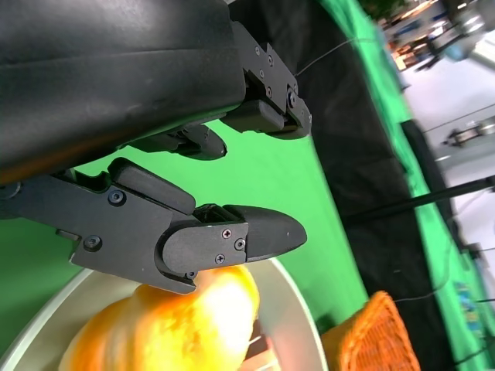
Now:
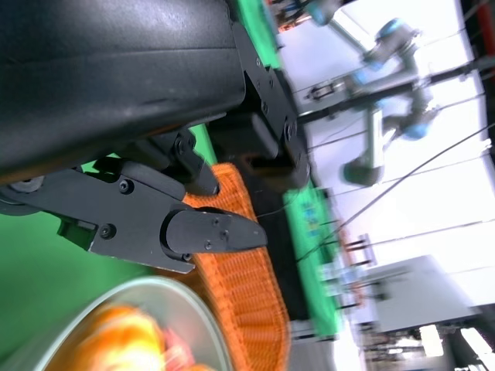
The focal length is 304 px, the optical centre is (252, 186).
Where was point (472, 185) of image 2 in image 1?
out of view
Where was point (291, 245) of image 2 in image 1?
[445, 341]
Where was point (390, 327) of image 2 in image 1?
out of view
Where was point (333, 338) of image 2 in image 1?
out of view
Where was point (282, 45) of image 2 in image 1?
[408, 86]
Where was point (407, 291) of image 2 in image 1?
out of view
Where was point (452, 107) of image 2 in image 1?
out of view
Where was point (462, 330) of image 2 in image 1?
out of view
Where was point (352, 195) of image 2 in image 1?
out of view
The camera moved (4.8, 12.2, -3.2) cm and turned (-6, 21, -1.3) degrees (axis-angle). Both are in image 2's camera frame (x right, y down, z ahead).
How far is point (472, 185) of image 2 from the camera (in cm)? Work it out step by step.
In image 1: out of view, so can't triangulate
Depth ≈ 170.6 cm
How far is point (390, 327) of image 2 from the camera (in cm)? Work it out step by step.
In image 1: out of view, so can't triangulate
Depth ≈ 111.8 cm
